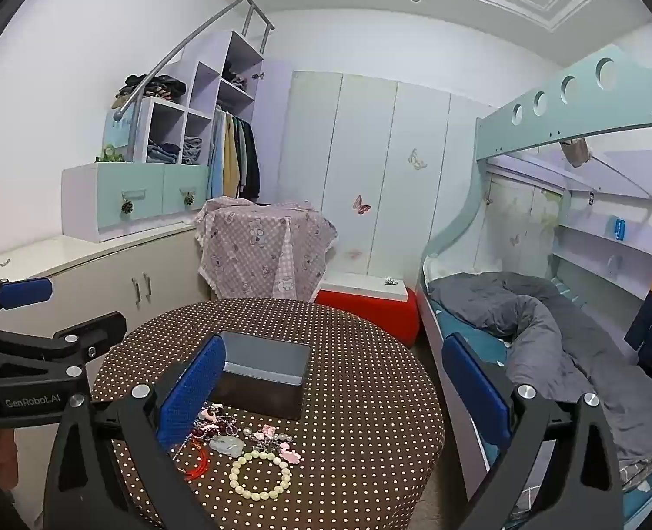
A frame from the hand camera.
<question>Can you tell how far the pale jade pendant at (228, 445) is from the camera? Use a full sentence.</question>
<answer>The distance between the lens and the pale jade pendant at (228, 445) is 24.5 cm.</answer>
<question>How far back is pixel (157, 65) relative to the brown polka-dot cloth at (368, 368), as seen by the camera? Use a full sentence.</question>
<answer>From the viewpoint, pixel (157, 65) is farther than the brown polka-dot cloth at (368, 368) by approximately 30.0 cm.</answer>
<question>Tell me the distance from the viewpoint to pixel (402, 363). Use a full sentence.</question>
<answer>Measured from the camera, pixel (402, 363) is 45.7 cm away.</answer>
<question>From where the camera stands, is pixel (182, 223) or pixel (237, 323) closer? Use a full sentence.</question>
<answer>For pixel (182, 223) versus pixel (237, 323), closer to the camera is pixel (237, 323).</answer>
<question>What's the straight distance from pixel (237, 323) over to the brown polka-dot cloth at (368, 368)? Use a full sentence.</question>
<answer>The Euclidean distance from pixel (237, 323) to the brown polka-dot cloth at (368, 368) measures 28.0 cm.</answer>
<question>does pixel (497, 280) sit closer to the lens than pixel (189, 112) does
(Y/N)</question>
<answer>N</answer>
